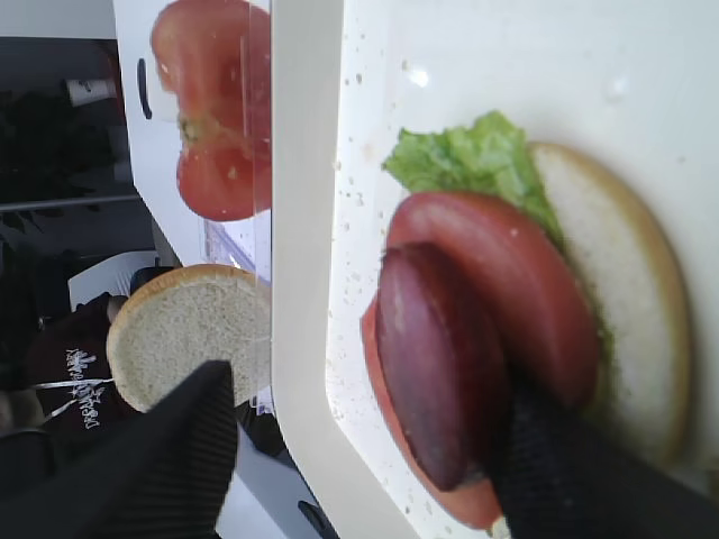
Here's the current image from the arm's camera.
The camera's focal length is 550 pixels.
can see the tomato slice: Yes
